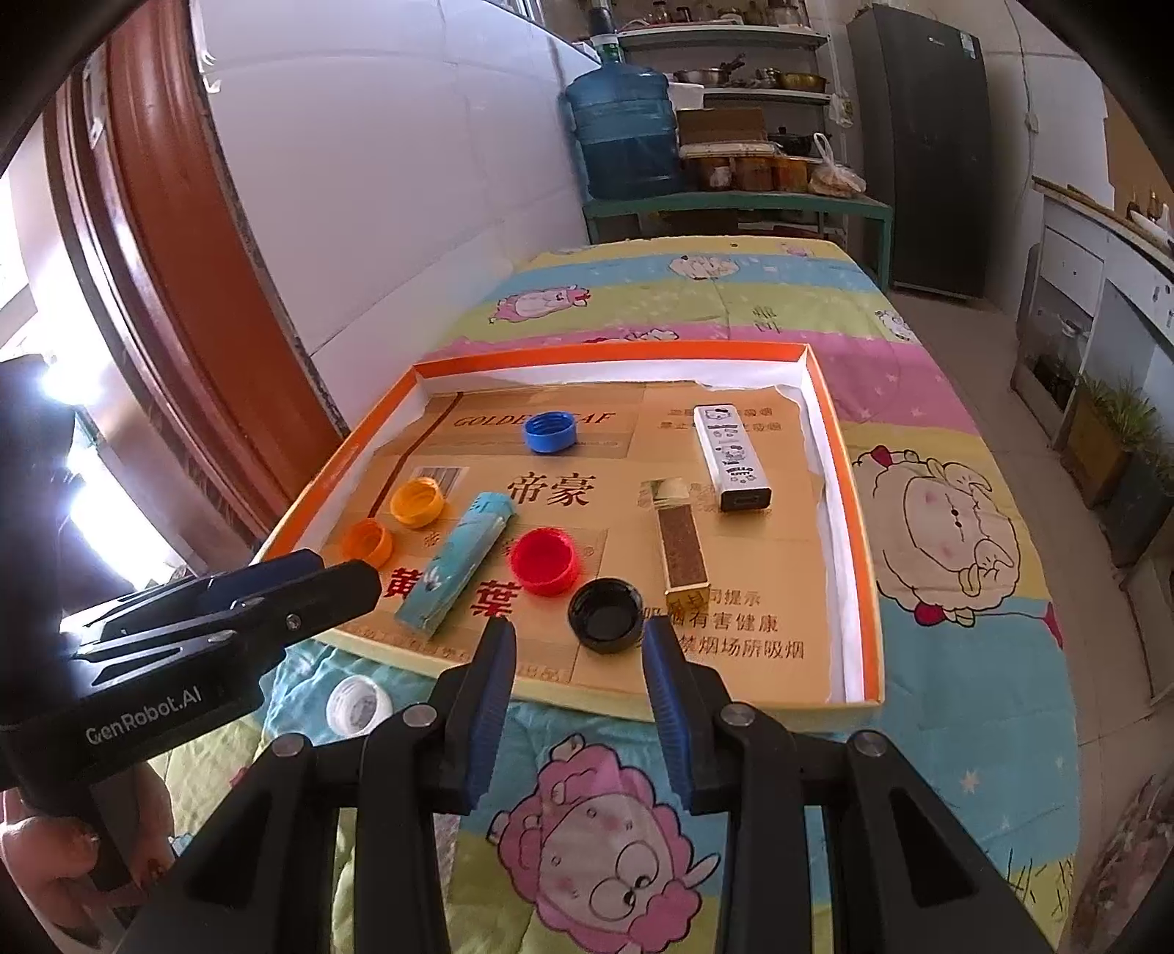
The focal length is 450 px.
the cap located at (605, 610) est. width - 3 centimetres
